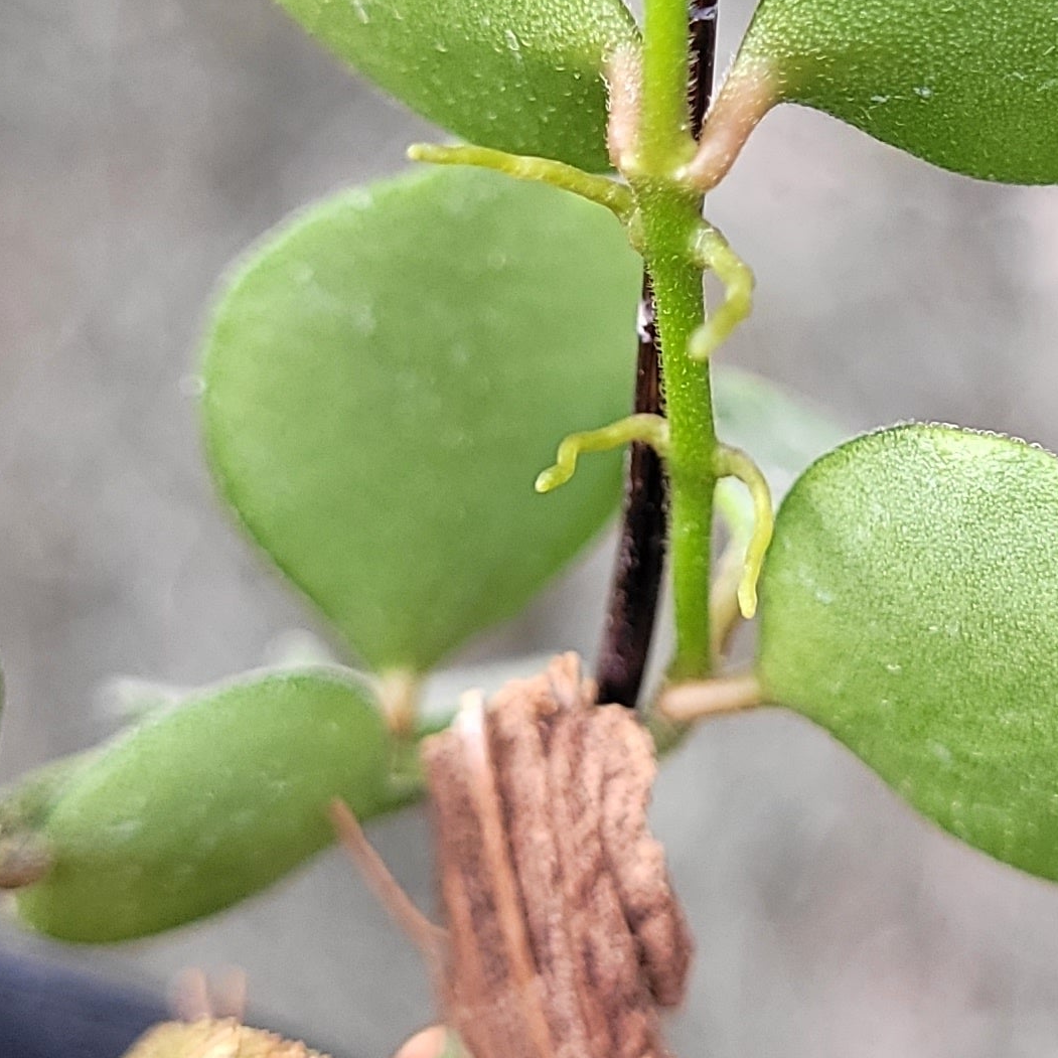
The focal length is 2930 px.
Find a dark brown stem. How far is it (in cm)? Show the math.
Location: (636, 542)
Edges: (624, 709), (648, 280)
Apparent size = √((648 − 624)² + (709 − 280)²) = 430 px
True size ≈ 1.5 cm
Distance = focal length × true size ÷ apparent size = 2930 × 1.5 ÷ 430 = 10.2 cm
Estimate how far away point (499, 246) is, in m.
0.111
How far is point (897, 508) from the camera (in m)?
0.093
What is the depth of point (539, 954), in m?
0.102
